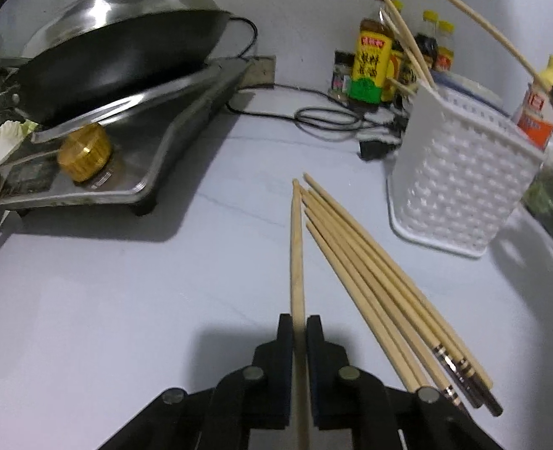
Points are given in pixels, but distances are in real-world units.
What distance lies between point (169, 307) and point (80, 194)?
99mm

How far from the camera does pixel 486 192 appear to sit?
0.140 metres

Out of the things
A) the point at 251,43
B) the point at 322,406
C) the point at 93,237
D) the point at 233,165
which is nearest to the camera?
the point at 322,406

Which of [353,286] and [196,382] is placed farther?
[353,286]

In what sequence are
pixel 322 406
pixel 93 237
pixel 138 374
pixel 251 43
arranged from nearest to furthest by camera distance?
pixel 322 406, pixel 138 374, pixel 93 237, pixel 251 43

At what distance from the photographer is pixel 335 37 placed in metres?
0.428

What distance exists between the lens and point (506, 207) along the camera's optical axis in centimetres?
13.9

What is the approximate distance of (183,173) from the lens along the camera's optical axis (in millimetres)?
256

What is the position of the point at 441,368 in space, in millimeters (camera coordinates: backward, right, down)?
(-116, 101, 86)

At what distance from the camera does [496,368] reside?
0.359ft

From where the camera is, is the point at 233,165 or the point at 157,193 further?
the point at 233,165

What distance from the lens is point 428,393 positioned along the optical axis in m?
0.057

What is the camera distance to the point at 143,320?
141mm

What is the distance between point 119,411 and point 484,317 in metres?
0.258

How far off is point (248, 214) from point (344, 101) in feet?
1.189

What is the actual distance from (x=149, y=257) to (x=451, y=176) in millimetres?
224

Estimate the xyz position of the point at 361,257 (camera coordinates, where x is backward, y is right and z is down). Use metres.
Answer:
(-0.175, 0.060, 0.022)

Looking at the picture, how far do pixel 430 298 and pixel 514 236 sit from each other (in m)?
0.182

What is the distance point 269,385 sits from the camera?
73 mm

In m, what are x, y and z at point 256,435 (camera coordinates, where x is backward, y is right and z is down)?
(-0.097, -0.012, 0.103)

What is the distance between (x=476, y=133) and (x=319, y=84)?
0.467m

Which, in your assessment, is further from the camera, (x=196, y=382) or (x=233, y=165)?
(x=233, y=165)

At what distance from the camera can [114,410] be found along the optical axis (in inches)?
3.82
